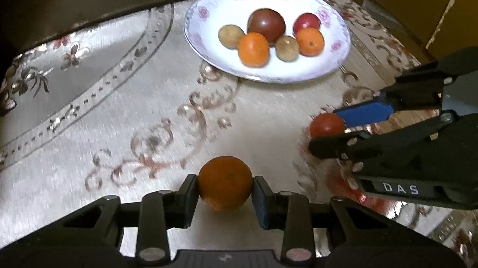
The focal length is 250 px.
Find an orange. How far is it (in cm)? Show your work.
Position in the image: (225, 178)
Edges: (224, 156), (224, 210)
Size in pixels = 210 - 156 = 54 px
Actual size ~ 3.2 cm
Distance from the camera = focal length * actual size / size in pixels = 250 * 3.2 / 54 = 14.8 cm
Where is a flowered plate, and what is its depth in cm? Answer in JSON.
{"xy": [231, 3], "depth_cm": 29.5}
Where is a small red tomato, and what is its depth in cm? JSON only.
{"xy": [329, 123], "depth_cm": 17.8}
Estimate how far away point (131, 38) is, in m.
0.28
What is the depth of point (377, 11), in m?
0.69
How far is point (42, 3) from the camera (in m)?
0.23
